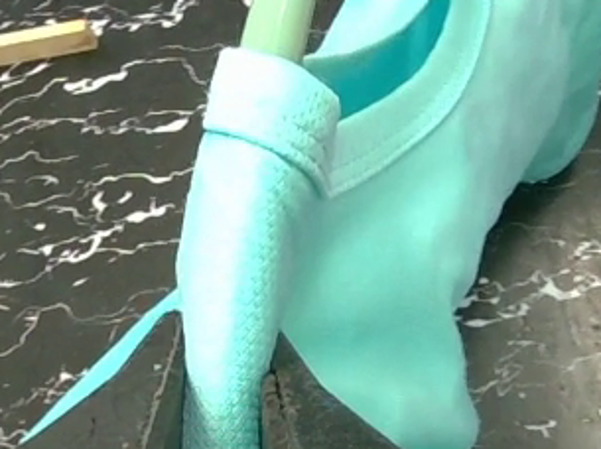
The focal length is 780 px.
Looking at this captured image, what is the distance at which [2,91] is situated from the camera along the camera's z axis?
617 millimetres

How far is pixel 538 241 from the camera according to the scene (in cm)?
48.5

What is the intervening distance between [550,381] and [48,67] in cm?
44.2

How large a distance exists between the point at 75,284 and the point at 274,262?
0.437 meters

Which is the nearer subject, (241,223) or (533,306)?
(241,223)

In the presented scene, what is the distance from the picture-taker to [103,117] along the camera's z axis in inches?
23.10

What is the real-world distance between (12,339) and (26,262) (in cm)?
5.8

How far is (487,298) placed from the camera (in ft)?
1.557

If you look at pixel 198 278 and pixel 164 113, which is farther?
pixel 164 113

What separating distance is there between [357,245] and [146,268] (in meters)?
0.364

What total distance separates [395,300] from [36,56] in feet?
1.687

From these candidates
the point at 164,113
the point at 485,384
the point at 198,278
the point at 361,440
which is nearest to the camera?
the point at 361,440

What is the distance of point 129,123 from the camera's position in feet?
1.901

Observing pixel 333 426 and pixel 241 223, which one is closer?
pixel 333 426

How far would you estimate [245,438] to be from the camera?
0.113 m

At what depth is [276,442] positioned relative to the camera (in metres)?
0.093

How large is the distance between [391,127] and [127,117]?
421 mm

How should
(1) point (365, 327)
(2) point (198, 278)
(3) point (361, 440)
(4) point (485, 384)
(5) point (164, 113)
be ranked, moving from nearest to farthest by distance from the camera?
(3) point (361, 440)
(2) point (198, 278)
(1) point (365, 327)
(4) point (485, 384)
(5) point (164, 113)

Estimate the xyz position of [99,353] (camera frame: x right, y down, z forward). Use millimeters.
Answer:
(-134, 86, 505)

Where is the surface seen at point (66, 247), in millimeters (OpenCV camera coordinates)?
(-169, 16, 544)

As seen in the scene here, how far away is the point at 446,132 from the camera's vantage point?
218 millimetres

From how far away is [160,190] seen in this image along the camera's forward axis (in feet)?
1.801

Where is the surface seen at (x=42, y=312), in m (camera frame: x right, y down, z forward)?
(-0.180, 0.061, 0.525)
